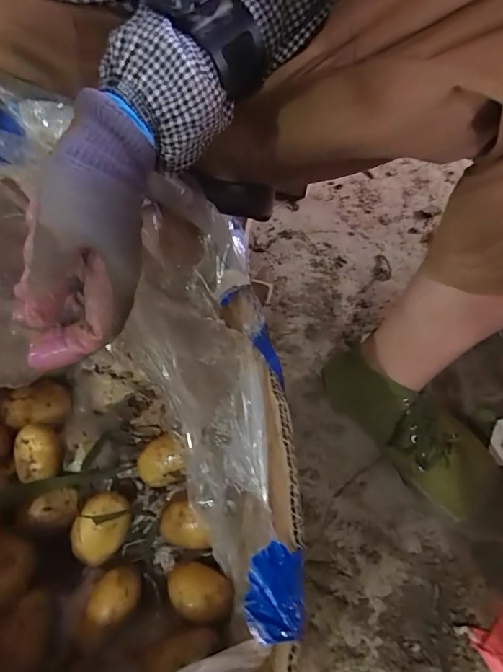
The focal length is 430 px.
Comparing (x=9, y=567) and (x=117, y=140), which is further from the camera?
(x=9, y=567)

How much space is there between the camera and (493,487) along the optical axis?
45.8cm

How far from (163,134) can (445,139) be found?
0.15 metres

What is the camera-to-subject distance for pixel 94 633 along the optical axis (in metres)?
0.40

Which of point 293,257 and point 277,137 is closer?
point 277,137

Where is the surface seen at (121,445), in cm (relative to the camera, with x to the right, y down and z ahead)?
(-14.7, 12.4, 49.1)

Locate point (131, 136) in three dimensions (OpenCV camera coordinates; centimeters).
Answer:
(-6.6, -11.1, 24.2)

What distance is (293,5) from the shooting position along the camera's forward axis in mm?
257

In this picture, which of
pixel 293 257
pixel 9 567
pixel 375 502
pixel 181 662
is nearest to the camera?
pixel 181 662

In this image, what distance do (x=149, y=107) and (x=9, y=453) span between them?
373 mm

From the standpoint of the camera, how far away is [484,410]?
0.51 meters

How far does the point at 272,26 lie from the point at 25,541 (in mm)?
480

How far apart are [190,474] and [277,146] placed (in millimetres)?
300

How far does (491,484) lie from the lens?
18.03 inches

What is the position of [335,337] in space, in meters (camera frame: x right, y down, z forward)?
(0.108, 0.002, 0.556)

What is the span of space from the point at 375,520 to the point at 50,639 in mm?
337

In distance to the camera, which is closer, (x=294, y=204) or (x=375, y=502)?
(x=375, y=502)

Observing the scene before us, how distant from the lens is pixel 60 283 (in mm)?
243

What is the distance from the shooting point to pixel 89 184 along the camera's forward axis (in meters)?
0.23

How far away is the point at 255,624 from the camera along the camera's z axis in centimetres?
20.7

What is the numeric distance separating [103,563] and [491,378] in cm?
47.1

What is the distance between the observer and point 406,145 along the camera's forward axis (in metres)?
0.24

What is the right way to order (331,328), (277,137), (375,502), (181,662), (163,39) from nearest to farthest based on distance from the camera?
(163,39) < (277,137) < (181,662) < (375,502) < (331,328)
